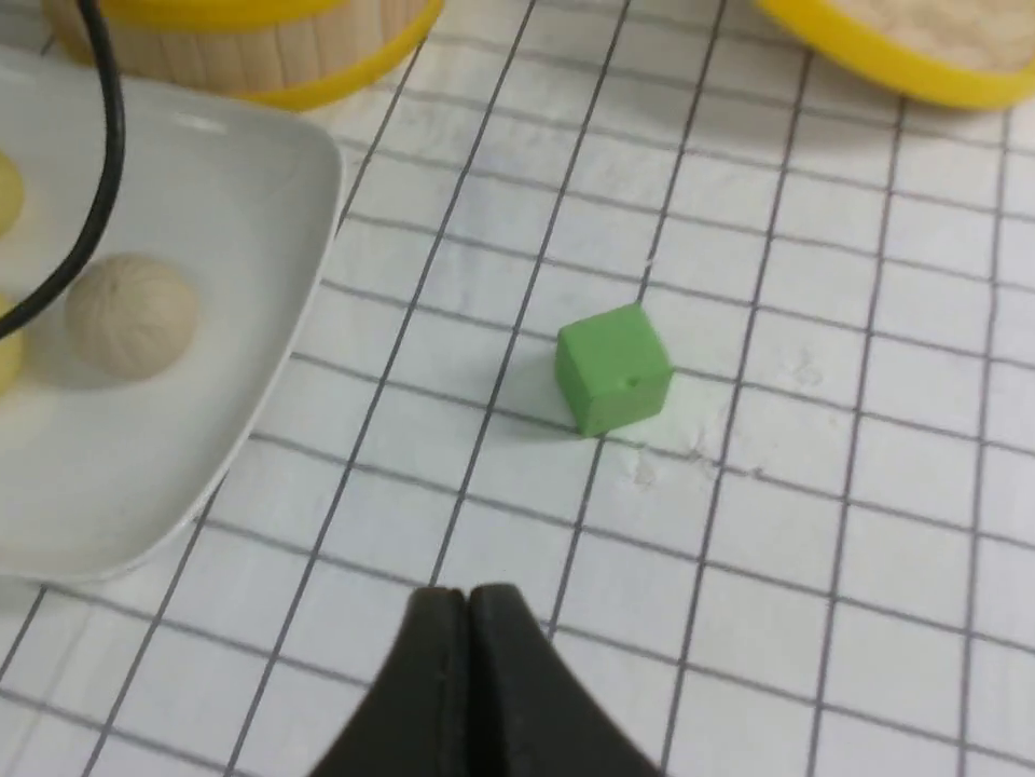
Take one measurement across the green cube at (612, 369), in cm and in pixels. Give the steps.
Real span ≈ 4.6 cm
Edges: (594, 316), (631, 422)
Span in pixels = √((631 − 594)² + (422 − 316)²) = 112 px
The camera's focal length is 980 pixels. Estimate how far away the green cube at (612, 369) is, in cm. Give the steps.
Distance from the camera = focal length × real span / span in pixels = 980 × 4.6 / 112 = 40.2 cm
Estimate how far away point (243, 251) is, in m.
0.444
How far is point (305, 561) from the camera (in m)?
0.380
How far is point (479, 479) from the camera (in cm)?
39.5
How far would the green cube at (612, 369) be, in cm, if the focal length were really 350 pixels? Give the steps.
Distance from the camera = focal length × real span / span in pixels = 350 × 4.6 / 112 = 14.4 cm
